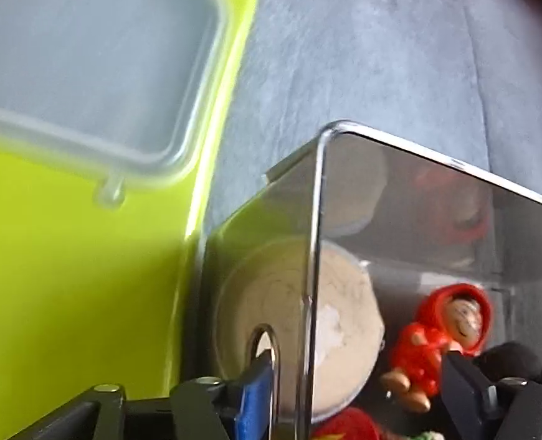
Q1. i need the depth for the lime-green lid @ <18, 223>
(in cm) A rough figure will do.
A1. approximately 23 centimeters

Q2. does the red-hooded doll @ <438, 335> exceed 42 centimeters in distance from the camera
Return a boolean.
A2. false

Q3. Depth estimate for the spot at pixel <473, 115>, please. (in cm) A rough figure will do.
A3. approximately 46 centimeters

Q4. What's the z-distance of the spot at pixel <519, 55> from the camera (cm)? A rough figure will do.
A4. approximately 55 centimeters

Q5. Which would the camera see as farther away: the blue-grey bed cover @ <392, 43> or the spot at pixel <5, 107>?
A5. the blue-grey bed cover @ <392, 43>

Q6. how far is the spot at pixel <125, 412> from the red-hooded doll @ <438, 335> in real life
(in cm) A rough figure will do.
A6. approximately 24 centimeters

